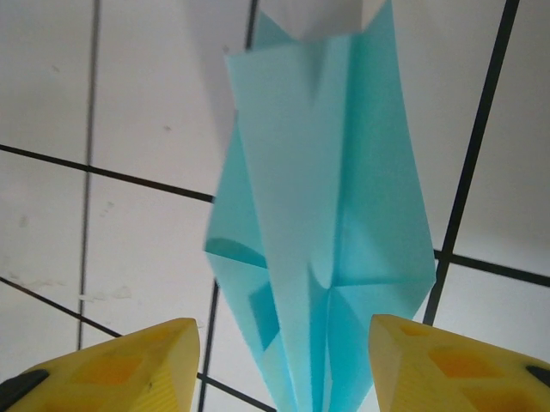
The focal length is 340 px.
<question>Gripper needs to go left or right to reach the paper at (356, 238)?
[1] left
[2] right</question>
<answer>2</answer>
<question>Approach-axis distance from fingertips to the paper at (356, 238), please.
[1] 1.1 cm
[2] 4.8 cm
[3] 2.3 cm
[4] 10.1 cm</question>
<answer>2</answer>
